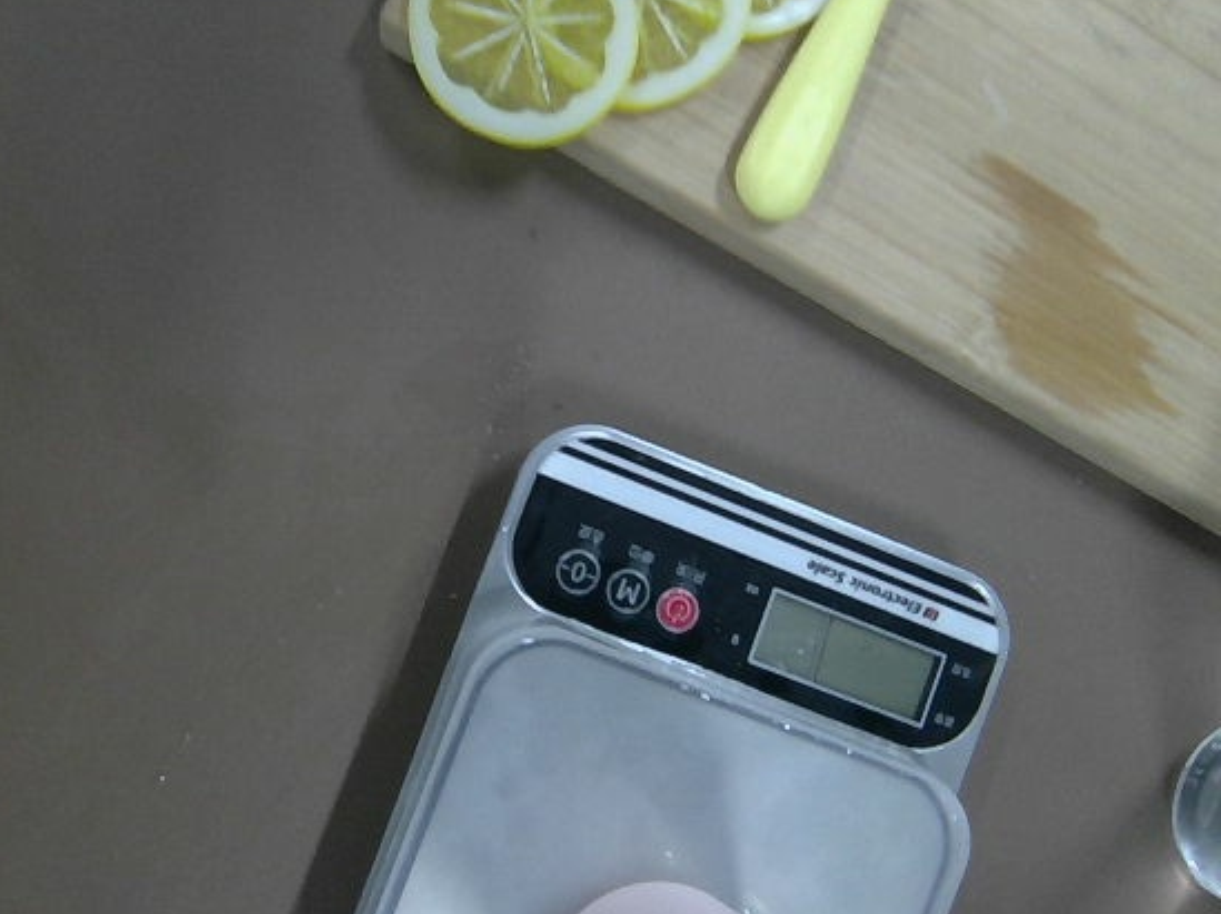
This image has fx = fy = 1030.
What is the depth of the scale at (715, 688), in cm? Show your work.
True size ≈ 14.7 cm
Edges: (429, 719), (947, 910)
Apparent size = sqrt((947 - 429)^2 + (910 - 719)^2) = 552 px
Depth = focal length * true size / apparent size = 1030 * 14.7 / 552 = 27.4 cm
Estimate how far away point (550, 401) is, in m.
0.292
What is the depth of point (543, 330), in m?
0.291
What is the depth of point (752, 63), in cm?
27.9
